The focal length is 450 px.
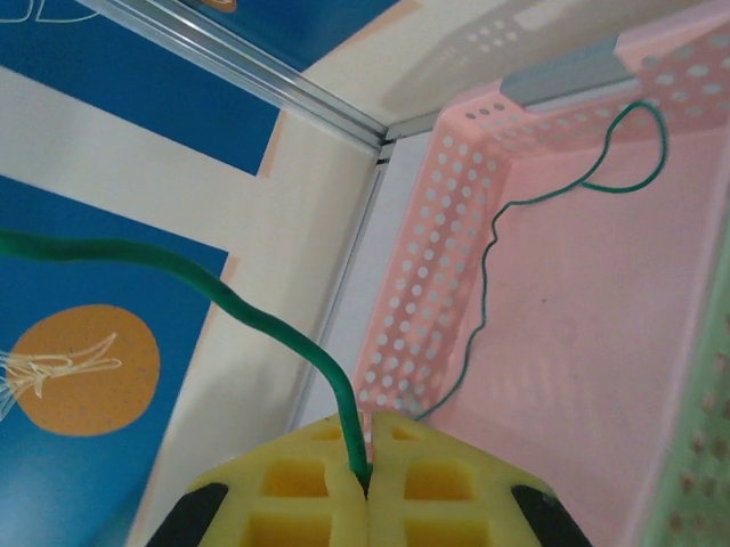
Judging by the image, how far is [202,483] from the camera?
6.4 centimetres

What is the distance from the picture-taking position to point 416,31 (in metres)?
0.41

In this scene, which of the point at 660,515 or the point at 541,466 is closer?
the point at 660,515

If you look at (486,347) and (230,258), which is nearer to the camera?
(486,347)

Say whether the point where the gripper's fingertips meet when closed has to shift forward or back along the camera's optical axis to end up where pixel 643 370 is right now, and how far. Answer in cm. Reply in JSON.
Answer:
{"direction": "forward", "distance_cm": 14.7}

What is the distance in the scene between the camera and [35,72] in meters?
0.48

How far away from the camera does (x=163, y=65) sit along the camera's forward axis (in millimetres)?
534

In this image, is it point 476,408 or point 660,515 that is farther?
point 476,408

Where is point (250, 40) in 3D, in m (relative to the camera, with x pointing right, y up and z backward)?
(-0.135, 0.281, -0.535)

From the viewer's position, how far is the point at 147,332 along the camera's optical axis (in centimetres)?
55.7

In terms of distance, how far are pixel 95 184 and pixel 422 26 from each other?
0.40 metres

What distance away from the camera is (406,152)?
0.54m

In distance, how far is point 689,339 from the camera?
159 millimetres

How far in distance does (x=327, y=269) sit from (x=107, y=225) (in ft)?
0.95

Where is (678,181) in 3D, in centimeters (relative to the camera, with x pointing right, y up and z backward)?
(18.3, 5.3, -25.7)

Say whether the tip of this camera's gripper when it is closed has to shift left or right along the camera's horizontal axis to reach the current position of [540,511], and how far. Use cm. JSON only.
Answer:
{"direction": "right", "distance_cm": 2.2}

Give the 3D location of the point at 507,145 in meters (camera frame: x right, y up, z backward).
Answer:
(0.115, 0.102, -0.356)

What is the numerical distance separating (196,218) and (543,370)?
1.485ft

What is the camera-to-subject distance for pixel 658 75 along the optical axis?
22.7 cm

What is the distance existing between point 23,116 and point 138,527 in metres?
0.52

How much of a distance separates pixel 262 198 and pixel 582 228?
16.70 inches

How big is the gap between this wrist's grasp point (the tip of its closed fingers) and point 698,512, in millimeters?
153

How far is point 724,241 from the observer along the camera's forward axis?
0.524 ft

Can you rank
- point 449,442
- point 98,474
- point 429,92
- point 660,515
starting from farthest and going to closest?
point 98,474 > point 429,92 > point 660,515 > point 449,442

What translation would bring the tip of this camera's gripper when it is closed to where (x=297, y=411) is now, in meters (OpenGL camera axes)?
(-0.088, -0.149, -0.497)

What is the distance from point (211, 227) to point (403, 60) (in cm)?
31.0

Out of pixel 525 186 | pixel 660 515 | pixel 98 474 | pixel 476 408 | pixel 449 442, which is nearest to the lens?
pixel 449 442
